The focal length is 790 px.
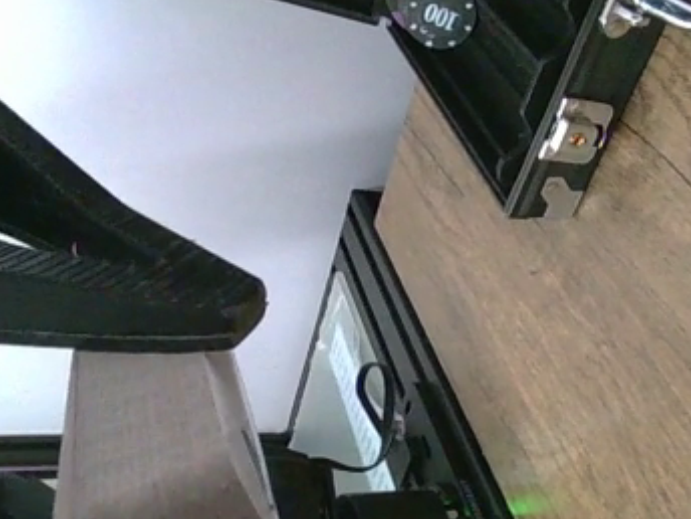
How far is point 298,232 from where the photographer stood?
25.63 inches

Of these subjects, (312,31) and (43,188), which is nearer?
(43,188)

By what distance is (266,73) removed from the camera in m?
0.57

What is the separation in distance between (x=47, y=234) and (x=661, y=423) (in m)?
0.23

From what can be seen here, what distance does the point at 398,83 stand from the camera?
59.2 cm

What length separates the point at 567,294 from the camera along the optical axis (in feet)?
1.13

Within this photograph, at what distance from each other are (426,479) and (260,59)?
0.31 m

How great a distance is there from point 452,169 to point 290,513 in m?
0.22

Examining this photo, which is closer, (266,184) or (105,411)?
(105,411)

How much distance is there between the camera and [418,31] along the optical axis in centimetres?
43.7

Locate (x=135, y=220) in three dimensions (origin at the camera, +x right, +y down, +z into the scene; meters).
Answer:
(-0.033, -0.006, 0.126)

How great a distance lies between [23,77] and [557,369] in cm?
39.7

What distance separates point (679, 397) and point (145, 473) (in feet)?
0.79

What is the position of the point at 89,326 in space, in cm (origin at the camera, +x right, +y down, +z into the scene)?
(-3.3, 0.9, 10.1)

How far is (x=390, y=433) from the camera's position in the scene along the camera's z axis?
0.49 metres

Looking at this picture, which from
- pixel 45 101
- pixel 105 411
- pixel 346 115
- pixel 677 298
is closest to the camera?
pixel 105 411

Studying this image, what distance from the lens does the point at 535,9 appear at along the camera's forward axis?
36.7cm

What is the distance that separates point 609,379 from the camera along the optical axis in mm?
311

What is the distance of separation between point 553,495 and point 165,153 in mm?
378

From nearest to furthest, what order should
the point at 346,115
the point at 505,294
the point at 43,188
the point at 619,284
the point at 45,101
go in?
the point at 43,188, the point at 619,284, the point at 505,294, the point at 45,101, the point at 346,115

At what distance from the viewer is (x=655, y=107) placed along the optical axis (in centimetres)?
29.7

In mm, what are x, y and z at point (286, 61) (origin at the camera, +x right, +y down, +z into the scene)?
(-41, -139, 564)

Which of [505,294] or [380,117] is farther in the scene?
[380,117]
